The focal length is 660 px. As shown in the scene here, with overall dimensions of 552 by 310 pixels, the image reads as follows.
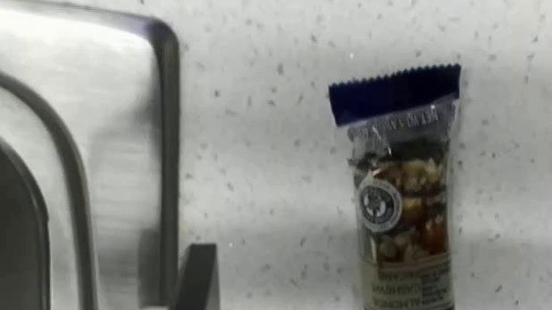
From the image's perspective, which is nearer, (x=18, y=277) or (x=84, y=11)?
(x=84, y=11)

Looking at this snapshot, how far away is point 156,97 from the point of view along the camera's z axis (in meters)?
0.231

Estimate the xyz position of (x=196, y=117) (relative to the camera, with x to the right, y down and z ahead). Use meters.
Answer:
(-0.029, -0.013, 0.237)

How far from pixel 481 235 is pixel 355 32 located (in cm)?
9.6

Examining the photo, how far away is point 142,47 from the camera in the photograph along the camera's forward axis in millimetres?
226

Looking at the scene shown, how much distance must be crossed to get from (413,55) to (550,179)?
75 millimetres

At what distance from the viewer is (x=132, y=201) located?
24.3 cm

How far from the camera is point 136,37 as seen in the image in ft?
0.738

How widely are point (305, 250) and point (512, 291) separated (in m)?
0.089

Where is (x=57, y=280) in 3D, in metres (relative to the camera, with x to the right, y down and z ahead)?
(-0.086, 0.050, 0.257)

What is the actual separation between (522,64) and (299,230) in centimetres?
10.2

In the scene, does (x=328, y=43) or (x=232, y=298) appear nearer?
(x=328, y=43)

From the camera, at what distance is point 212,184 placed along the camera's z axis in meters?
0.245

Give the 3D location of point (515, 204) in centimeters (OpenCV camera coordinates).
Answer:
(9.3, 2.0, 25.5)

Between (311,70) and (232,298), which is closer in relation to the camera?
(311,70)

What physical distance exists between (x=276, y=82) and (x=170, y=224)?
6.7 cm

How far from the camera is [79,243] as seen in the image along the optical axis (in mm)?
249

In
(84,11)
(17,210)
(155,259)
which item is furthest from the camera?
(17,210)

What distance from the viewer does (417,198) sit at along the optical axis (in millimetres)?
236

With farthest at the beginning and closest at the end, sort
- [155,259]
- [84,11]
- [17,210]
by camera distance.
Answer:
[17,210]
[155,259]
[84,11]

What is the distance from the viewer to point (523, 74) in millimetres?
239

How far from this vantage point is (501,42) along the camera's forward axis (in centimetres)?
23.5

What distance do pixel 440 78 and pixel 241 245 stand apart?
0.097 metres
